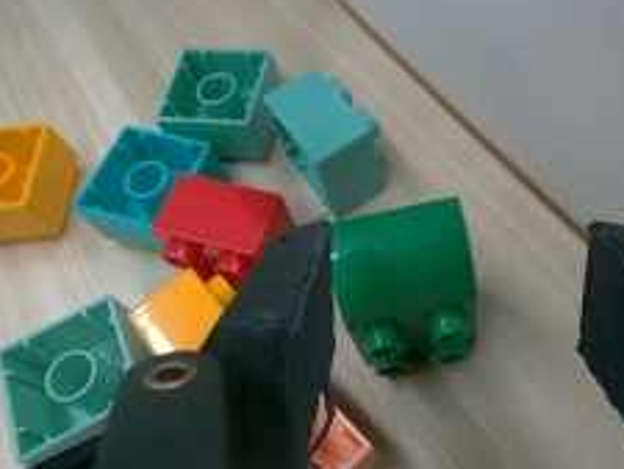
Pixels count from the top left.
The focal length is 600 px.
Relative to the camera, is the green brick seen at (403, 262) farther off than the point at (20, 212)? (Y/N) N.
